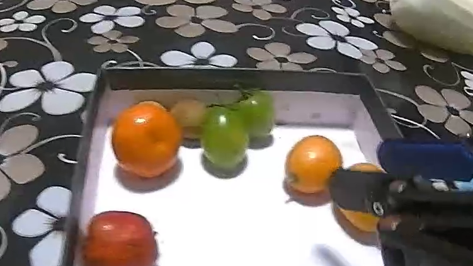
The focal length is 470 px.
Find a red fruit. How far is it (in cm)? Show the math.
Location: (121, 248)
Endpoints: (83, 245), (156, 245)
Size in pixels = 156 − 83 = 73 px
True size ≈ 3.3 cm
Distance from the camera = focal length × true size / size in pixels = 470 × 3.3 / 73 = 21.2 cm
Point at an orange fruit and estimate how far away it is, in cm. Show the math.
Location: (145, 132)
Endpoints: (135, 174), (156, 102)
Size in pixels = √((156 − 135)² + (174 − 102)²) = 75 px
True size ≈ 4.1 cm
Distance from the camera = focal length × true size / size in pixels = 470 × 4.1 / 75 = 25.7 cm
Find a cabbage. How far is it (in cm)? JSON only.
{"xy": [439, 6], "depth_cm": 38.1}
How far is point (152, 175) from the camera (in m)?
0.259
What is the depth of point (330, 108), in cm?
30.1
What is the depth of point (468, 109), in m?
0.352
